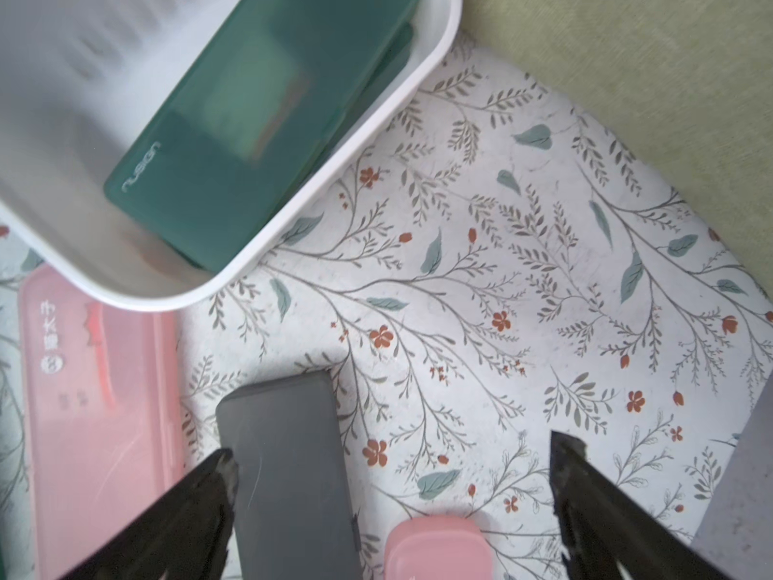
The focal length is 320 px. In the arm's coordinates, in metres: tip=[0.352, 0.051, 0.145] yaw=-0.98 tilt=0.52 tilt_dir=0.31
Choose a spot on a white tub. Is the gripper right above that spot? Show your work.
White tub: pixel (48, 93)
Spot straight below the gripper: (364, 368)
Offset right in the picture ≈ -0.167 m
Offset up in the picture ≈ 0.142 m
Picture right, in the arm's axes = (cos(yaw), sin(yaw)) = (cos(-0.98), sin(-0.98)) = (0.557, -0.830)
Picture up, in the arm's axes = (-sin(yaw), cos(yaw)) = (0.830, 0.557)
Move = offset right * picture right + offset up * picture up = -0.167 * (0.557, -0.830) + 0.142 * (0.830, 0.557) = (0.025, 0.218) m
Target = tip + move = (0.352, 0.051) + (0.025, 0.218) = (0.377, 0.269) m
Distance to move = sqrt(0.025^2 + 0.218^2) = 0.219 m
Lined up (within 0.02 m)? 0.219 >= 0.02, so no
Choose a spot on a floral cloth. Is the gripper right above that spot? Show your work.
Floral cloth: pixel (511, 293)
Spot straight below the gripper: (364, 368)
Offset right in the picture ≈ 0.110 m
Offset up in the picture ≈ 0.051 m
Picture right, in the arm's axes = (cos(yaw), sin(yaw)) = (cos(-0.98), sin(-0.98)) = (0.557, -0.830)
Picture up, in the arm's axes = (-sin(yaw), cos(yaw)) = (0.830, 0.557)
Move = offset right * picture right + offset up * picture up = 0.110 * (0.557, -0.830) + 0.051 * (0.830, 0.557) = (0.104, -0.063) m
Target = tip + move = (0.352, 0.051) + (0.104, -0.063) = (0.456, -0.012) m
Distance to move = sqrt(0.104^2 + (-0.063)^2) = 0.122 m
Lined up (within 0.02 m)? 0.122 >= 0.02, so no
